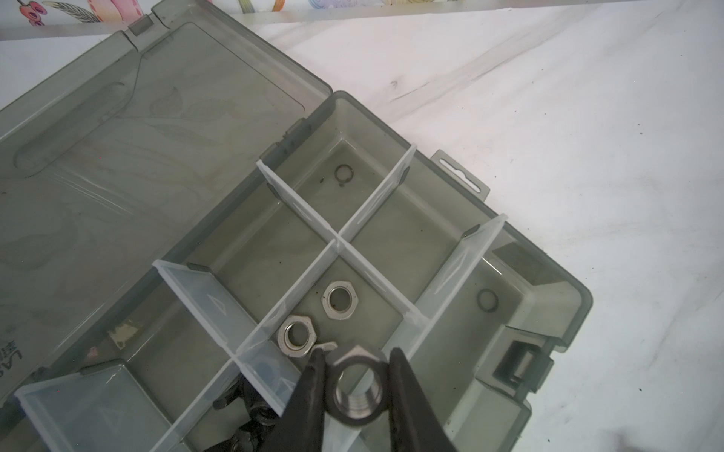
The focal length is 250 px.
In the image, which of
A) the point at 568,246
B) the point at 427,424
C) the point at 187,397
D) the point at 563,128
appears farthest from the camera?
the point at 563,128

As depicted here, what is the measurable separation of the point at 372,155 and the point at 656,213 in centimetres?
24.0

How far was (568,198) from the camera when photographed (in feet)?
0.692

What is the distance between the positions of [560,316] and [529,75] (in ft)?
0.690

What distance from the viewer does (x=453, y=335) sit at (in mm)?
178

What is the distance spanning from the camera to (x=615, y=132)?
0.753ft

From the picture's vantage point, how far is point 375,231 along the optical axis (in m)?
0.194

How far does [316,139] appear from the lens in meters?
0.189

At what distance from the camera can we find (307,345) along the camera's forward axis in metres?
0.162

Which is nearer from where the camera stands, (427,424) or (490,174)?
(427,424)

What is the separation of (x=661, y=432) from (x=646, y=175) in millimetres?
181

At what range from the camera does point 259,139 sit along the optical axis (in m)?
0.207

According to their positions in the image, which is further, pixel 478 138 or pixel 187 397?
pixel 478 138

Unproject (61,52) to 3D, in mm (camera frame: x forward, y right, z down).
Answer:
(235, -276, -145)

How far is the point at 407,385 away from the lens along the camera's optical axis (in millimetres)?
69

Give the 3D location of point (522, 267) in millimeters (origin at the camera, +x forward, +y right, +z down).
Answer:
(169, 109, 30)

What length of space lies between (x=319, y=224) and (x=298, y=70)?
12.5cm

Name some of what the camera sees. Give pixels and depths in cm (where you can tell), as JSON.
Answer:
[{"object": "silver hex nut", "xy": [354, 388], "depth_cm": 7.3}, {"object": "open organizer box", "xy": [564, 297], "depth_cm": 15.2}, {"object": "clear divider", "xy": [273, 313]}]
